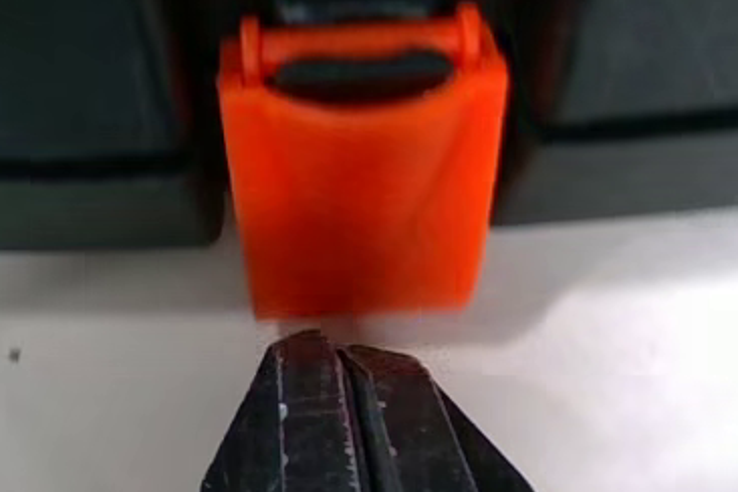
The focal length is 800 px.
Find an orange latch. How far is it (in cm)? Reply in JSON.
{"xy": [361, 196], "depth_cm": 7.5}
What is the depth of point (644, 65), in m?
0.07
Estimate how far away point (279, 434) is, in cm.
7.9
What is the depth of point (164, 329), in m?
0.11
